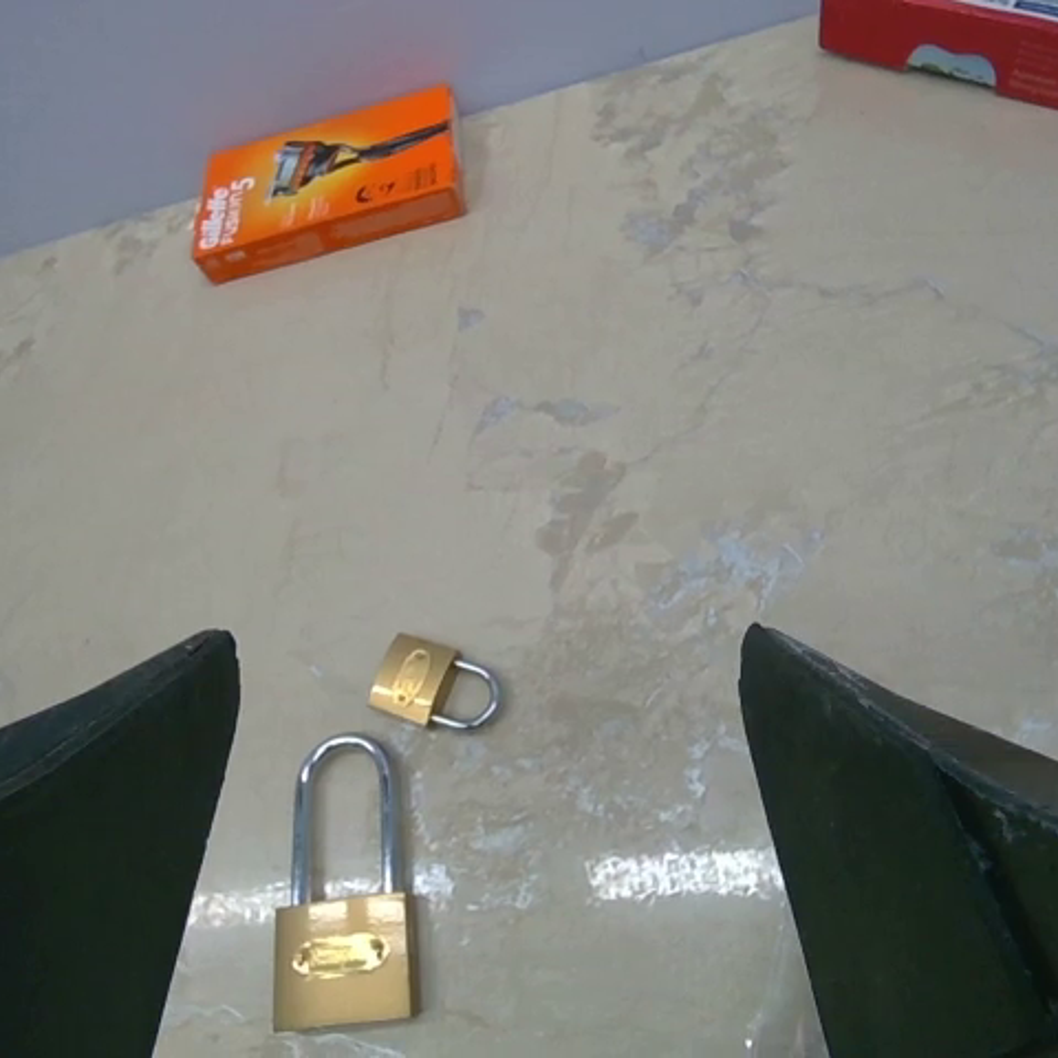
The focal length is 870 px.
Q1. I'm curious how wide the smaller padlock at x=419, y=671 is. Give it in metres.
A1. 0.034m

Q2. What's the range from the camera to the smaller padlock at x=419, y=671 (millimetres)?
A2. 384mm

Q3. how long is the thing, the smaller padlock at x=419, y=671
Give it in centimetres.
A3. 5.8cm

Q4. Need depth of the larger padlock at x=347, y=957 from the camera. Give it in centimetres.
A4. 33.3cm

